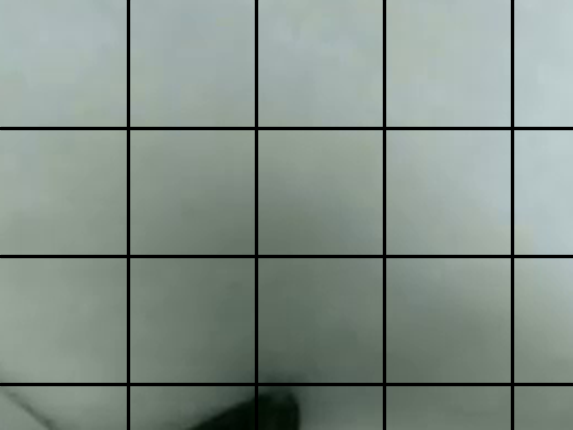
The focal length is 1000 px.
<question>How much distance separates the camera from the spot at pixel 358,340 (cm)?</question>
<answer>Approximately 12.6 cm</answer>
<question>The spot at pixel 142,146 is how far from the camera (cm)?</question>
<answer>Approximately 10.6 cm</answer>
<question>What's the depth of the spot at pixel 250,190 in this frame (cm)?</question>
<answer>Approximately 10.8 cm</answer>
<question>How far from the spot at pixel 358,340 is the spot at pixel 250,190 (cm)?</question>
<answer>Approximately 2.9 cm</answer>
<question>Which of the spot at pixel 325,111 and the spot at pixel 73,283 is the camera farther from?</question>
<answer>The spot at pixel 73,283</answer>
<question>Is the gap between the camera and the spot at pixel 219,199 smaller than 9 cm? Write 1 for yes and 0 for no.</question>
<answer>0</answer>
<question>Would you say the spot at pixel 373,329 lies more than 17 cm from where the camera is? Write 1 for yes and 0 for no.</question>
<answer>0</answer>
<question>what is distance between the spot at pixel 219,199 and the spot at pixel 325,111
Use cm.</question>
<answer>Approximately 1.7 cm</answer>
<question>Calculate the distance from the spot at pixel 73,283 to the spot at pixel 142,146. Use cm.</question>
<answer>Approximately 2.4 cm</answer>
